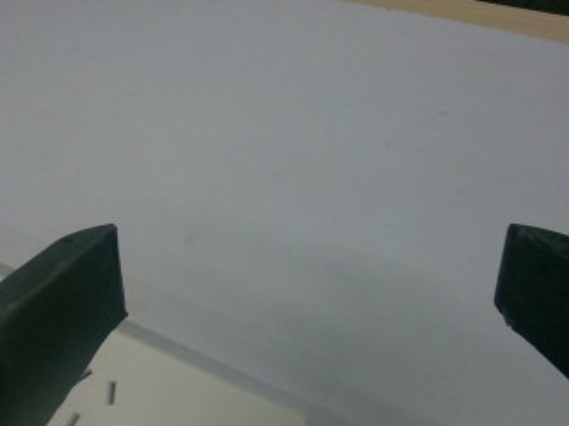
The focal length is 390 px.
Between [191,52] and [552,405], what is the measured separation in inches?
12.44

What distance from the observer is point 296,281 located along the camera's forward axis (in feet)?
0.630

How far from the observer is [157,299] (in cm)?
18.5

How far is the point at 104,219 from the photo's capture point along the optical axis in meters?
0.211

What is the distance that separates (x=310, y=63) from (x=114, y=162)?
0.542ft

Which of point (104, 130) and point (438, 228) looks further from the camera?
point (104, 130)

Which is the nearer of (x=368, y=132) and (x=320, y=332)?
(x=320, y=332)

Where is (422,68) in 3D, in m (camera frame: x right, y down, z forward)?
(0.106, -0.112, 0.300)

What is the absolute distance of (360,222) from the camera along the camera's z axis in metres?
0.214

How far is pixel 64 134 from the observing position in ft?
0.825

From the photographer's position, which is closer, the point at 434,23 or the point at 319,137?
the point at 319,137

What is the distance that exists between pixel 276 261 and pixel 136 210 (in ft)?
0.282

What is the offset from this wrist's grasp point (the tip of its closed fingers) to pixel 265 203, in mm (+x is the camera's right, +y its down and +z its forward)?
(-16, -14, 107)

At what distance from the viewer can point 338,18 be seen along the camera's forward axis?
0.342 m

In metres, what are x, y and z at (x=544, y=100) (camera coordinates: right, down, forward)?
(0.185, -0.080, 0.279)

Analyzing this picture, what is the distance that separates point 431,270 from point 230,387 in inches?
4.54

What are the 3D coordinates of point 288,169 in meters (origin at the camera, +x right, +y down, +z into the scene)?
(0.002, -0.026, 0.235)

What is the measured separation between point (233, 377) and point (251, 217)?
0.276 ft

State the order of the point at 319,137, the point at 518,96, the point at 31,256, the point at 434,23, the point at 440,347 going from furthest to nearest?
the point at 434,23 > the point at 518,96 > the point at 319,137 > the point at 31,256 > the point at 440,347

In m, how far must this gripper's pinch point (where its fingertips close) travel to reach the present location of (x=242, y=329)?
0.082

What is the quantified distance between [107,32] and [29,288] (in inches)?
13.05

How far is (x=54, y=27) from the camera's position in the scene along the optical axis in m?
0.331

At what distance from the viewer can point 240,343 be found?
17.3 centimetres

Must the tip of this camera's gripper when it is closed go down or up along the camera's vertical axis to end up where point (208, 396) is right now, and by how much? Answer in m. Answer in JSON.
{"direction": "down", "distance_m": 0.058}

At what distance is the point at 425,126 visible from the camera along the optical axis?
260mm

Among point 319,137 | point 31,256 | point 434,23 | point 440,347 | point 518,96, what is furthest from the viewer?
point 434,23

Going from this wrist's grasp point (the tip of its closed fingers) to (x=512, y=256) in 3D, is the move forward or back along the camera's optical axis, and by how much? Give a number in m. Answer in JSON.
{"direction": "back", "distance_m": 0.027}
